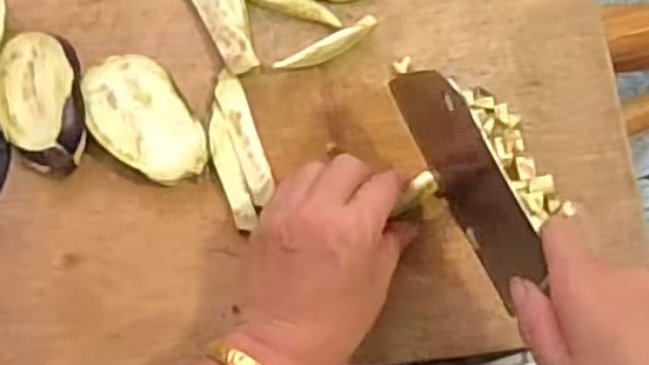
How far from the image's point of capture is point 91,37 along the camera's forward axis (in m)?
0.483

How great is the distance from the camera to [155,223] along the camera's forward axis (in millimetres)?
458

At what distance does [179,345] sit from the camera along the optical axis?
17.51 inches

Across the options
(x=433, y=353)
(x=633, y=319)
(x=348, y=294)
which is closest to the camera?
(x=633, y=319)

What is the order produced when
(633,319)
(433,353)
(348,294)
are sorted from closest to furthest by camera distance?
(633,319) < (348,294) < (433,353)

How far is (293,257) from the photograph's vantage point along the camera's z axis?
39.2cm

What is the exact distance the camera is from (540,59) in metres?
0.487

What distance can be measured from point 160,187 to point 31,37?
114 mm

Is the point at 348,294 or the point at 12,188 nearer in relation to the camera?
the point at 348,294

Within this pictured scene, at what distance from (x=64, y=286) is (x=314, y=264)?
6.01 inches

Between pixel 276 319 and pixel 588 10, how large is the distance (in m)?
0.272

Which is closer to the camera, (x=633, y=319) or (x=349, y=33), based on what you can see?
(x=633, y=319)

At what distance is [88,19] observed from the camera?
48.5cm

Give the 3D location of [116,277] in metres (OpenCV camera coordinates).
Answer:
(-0.116, 0.053, 0.451)

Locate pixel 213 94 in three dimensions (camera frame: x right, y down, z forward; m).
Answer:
(-0.065, -0.052, 0.472)

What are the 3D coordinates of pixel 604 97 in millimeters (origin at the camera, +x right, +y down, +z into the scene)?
(169, -51, 484)

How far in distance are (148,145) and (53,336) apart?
0.380 ft

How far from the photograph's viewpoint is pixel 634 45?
1.722 feet

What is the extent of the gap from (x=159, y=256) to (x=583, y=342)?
236mm

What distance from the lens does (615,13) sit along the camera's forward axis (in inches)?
21.21

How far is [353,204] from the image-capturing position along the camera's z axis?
396 mm

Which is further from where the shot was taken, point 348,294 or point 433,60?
point 433,60

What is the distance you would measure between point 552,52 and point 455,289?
0.156 metres
